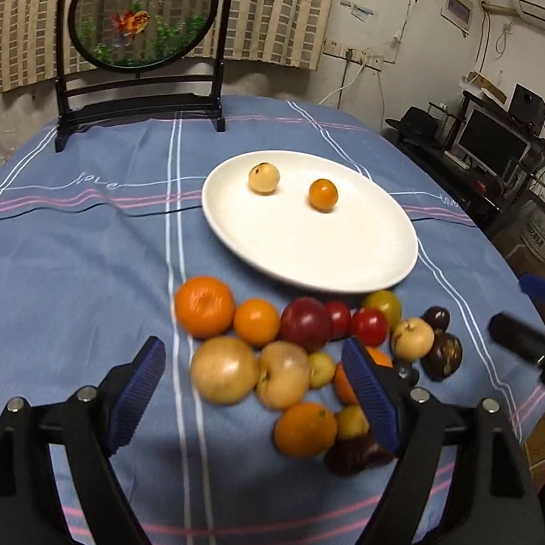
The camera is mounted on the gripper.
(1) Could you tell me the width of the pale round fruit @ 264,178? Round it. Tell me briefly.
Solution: About 4 cm, judging by the image.
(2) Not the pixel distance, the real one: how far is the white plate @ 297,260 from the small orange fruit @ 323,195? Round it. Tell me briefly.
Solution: Looks like 10 cm.
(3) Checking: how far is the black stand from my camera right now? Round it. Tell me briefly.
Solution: 47 cm from the camera.
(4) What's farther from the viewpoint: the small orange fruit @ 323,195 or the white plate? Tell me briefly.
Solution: Farther: the small orange fruit
